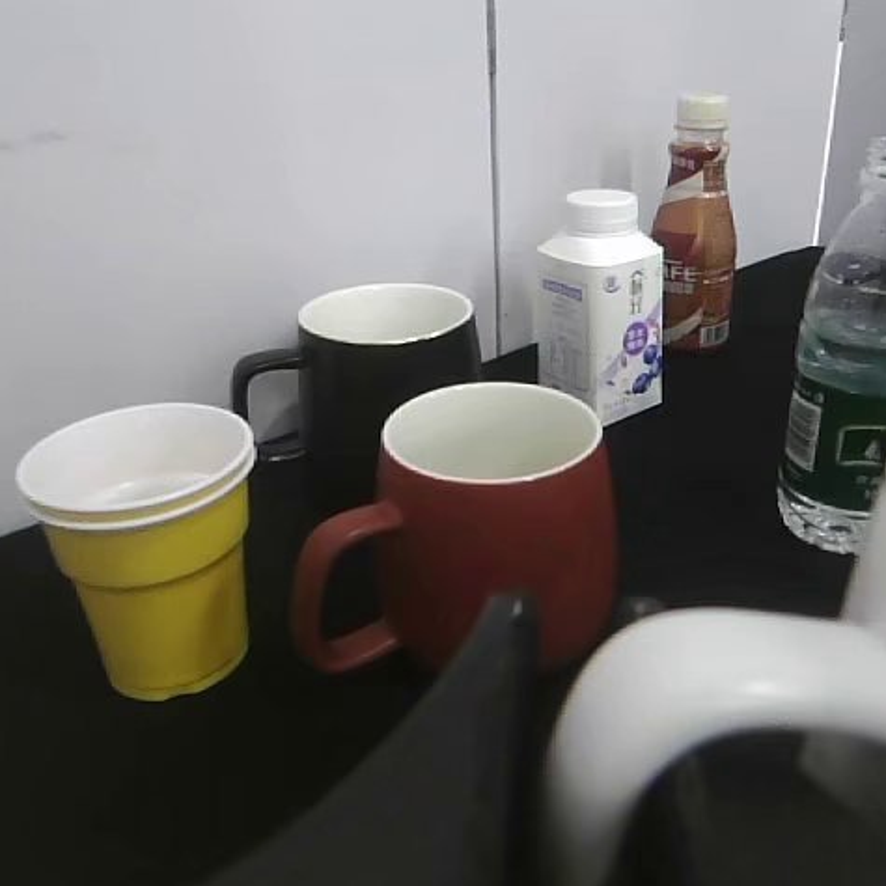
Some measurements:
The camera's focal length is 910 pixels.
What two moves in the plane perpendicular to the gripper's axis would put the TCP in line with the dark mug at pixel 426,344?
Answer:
left by 0.059 m, down by 0.037 m
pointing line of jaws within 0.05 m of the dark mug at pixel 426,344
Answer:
no
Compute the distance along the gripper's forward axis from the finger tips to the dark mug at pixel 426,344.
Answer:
0.281 m
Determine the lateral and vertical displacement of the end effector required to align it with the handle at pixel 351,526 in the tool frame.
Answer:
left by 0.067 m, down by 0.060 m
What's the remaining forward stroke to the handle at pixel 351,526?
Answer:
0.157 m
